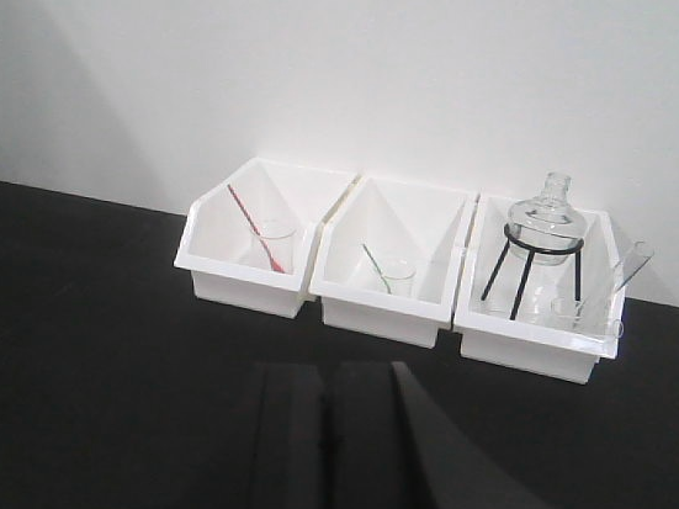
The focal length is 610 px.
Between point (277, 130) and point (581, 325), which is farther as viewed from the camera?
point (277, 130)

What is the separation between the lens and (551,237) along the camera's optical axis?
61.9 cm

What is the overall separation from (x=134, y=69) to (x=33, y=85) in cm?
17.8

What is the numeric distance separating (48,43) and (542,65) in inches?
26.35

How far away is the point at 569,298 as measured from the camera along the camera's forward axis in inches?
26.77

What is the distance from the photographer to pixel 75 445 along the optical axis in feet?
1.662

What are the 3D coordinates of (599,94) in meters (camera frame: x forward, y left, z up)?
(0.699, -0.295, 0.183)

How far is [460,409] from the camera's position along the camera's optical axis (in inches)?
22.96

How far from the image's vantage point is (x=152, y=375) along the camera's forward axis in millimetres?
593

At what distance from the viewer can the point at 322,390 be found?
106 millimetres

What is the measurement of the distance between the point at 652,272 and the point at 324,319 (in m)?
0.422

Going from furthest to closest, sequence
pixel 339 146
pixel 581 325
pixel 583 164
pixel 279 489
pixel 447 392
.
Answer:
pixel 339 146 > pixel 583 164 > pixel 581 325 > pixel 447 392 > pixel 279 489

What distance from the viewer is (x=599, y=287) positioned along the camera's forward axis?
63.9 cm

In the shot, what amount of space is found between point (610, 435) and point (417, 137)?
1.336 ft

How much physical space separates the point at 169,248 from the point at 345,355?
12.76 inches

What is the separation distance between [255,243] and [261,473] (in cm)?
66.8

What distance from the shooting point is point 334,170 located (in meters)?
0.829

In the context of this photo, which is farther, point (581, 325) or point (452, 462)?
point (581, 325)

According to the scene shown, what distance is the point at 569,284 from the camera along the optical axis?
26.83 inches

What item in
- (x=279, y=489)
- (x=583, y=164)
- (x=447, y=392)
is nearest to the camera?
(x=279, y=489)

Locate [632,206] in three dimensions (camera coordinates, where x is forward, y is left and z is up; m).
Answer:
(0.745, -0.354, 0.058)

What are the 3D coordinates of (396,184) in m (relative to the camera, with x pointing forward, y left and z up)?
(0.805, -0.075, 0.093)
